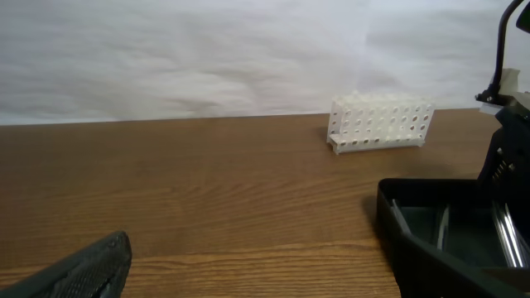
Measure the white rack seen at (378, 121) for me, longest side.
It's 18.5 centimeters long.
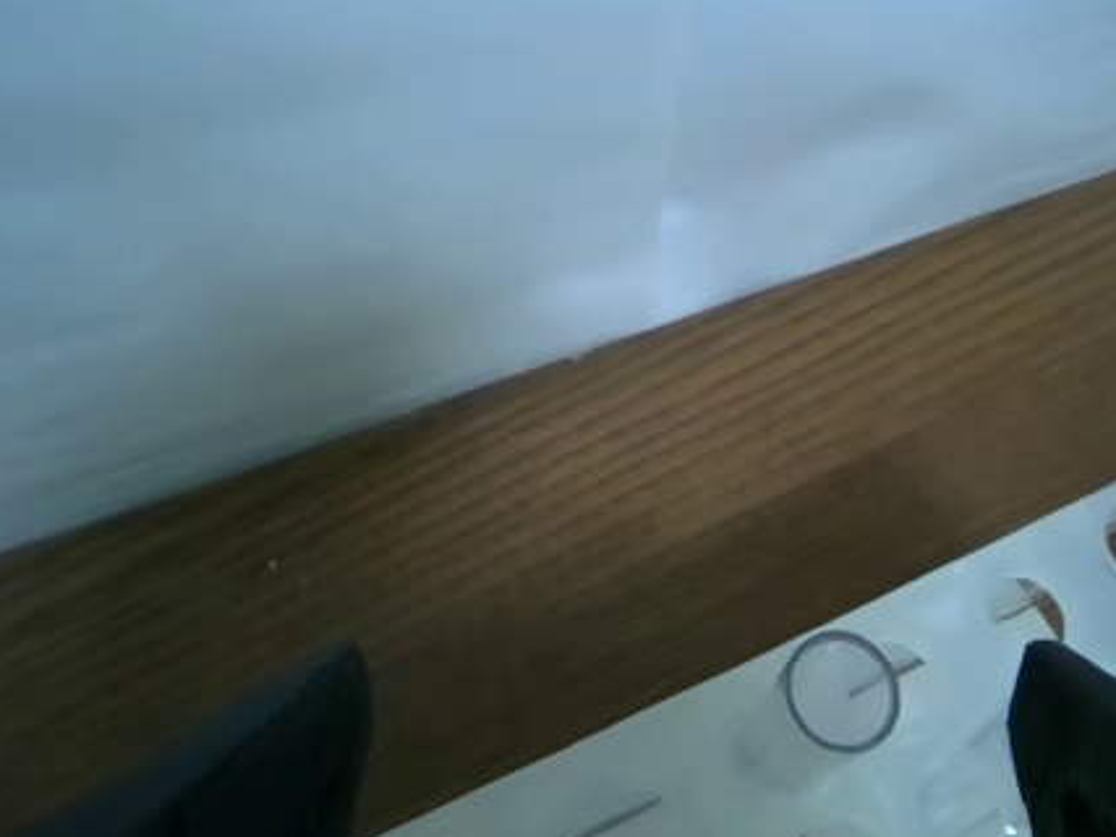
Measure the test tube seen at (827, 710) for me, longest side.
It's 3.2 centimeters long.
